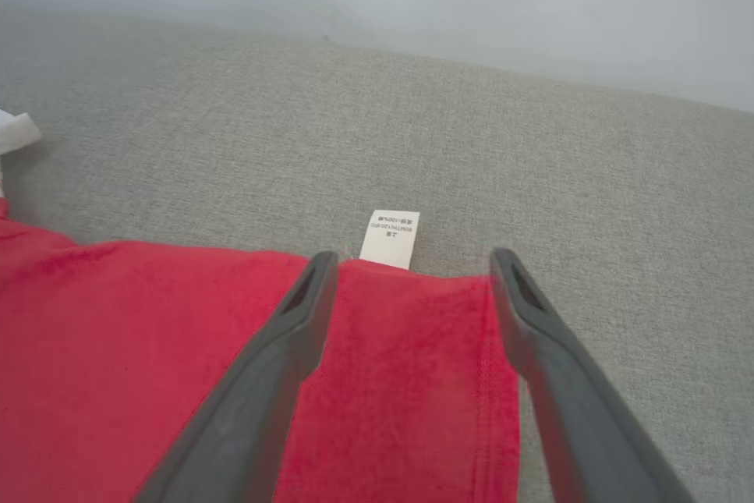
| grip width for the white care tag | 0.03 m. |
| farther from viewpoint the white care tag vs the red hem | The white care tag. |
